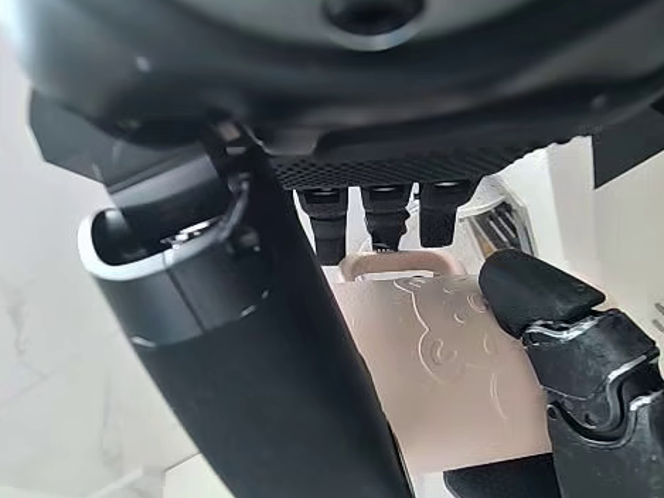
[request] The point at x=438, y=263 vs the point at x=286, y=136, which is nearer the lens?
[reply] the point at x=286, y=136
[request] Straight-line distance, the point at x=60, y=152 to the point at x=180, y=169 in centimetres?
[reply] approx. 1.4 centimetres
[request] Quick one: the point at x=180, y=169 or the point at x=466, y=197, which is farther out from the camera?
[reply] the point at x=466, y=197
[request] How far is the point at x=286, y=136 to the point at x=438, y=263 in centimetres?
[reply] approx. 12.4 centimetres
[request] the point at x=486, y=61 further than 7 centimetres from cam
[reply] no
